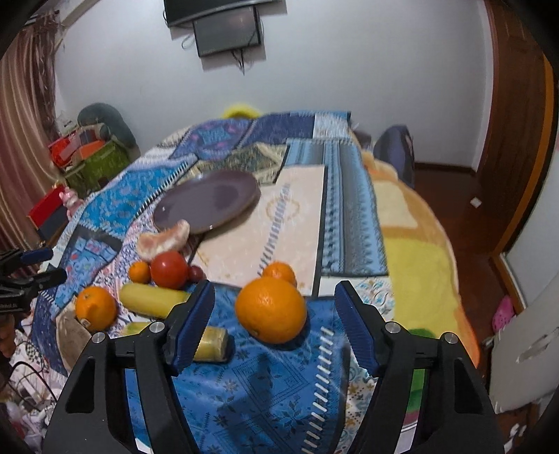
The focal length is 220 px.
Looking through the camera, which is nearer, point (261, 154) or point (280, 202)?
point (280, 202)

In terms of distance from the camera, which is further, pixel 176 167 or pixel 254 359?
pixel 176 167

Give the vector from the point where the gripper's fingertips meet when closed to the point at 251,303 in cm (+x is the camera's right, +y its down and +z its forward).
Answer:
(-1.9, 2.3, 4.3)

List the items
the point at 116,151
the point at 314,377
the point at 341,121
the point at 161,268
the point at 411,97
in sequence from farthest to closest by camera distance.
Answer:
the point at 116,151, the point at 411,97, the point at 341,121, the point at 161,268, the point at 314,377

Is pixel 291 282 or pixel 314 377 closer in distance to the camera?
pixel 314 377

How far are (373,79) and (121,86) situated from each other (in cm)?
178.9

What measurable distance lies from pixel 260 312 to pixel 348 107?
1.448m

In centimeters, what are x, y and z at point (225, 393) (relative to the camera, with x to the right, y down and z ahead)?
(-4.2, 14.3, 14.7)

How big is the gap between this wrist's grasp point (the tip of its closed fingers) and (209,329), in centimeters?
9.5

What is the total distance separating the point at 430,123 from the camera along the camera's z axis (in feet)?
3.782

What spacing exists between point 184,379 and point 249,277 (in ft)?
0.454

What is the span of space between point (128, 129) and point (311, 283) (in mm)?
1744

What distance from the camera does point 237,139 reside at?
23.55 inches

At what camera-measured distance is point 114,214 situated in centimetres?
37.9

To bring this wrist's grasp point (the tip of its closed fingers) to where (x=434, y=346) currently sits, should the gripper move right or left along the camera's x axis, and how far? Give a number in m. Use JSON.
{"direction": "right", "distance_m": 0.061}

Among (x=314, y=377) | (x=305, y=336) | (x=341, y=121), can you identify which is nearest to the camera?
(x=314, y=377)

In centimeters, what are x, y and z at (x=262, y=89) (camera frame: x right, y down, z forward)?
(-6.6, -90.1, 115.9)

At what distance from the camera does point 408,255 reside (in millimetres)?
241

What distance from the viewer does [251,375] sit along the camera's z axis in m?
0.164

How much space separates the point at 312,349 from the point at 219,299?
114mm

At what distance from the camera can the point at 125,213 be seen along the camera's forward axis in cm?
38.1

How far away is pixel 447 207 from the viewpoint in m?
1.118

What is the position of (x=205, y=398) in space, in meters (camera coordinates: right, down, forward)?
(-0.060, 0.148, 0.142)

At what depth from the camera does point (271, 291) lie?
17.6cm

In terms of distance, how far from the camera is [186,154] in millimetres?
532

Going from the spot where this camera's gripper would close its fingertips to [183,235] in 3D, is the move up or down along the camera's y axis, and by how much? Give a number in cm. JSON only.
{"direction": "up", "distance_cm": 3.1}

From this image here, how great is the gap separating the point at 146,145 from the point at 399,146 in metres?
1.831
